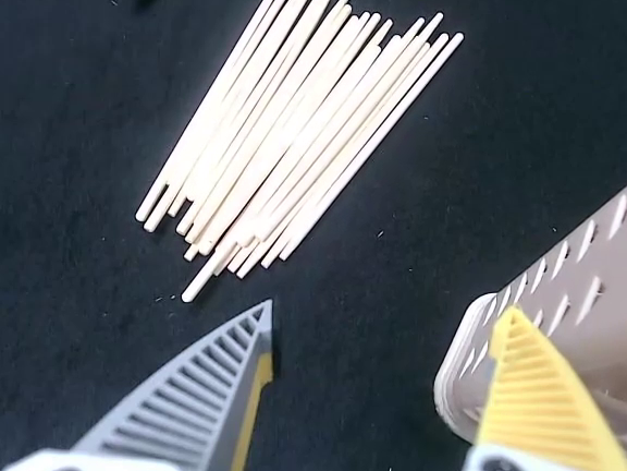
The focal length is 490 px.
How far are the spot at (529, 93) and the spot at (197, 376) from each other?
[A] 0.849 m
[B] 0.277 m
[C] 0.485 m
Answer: B
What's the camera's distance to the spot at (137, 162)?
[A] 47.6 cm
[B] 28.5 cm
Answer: B
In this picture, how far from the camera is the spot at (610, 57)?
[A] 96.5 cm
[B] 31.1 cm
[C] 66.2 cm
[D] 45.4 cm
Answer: B
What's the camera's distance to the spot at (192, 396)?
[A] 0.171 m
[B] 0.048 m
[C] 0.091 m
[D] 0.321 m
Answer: C
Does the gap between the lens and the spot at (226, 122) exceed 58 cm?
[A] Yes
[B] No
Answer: B
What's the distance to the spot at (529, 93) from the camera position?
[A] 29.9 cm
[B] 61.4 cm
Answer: A
